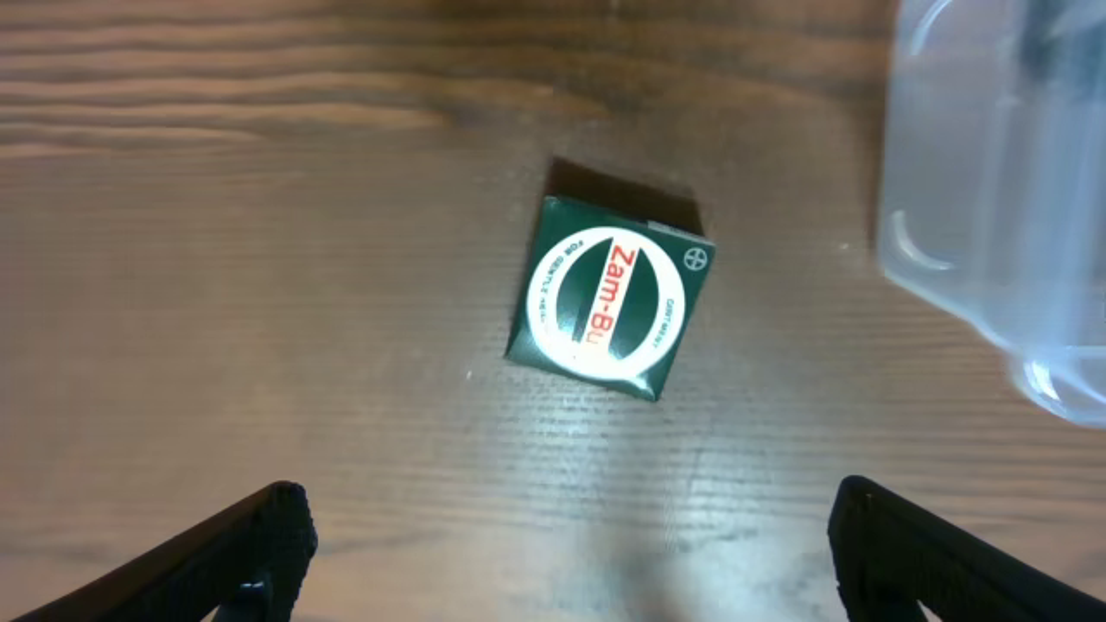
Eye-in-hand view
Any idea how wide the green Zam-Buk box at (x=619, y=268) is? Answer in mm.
Roughly 59 millimetres.
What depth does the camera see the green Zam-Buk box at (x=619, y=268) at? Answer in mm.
Its depth is about 195 millimetres.
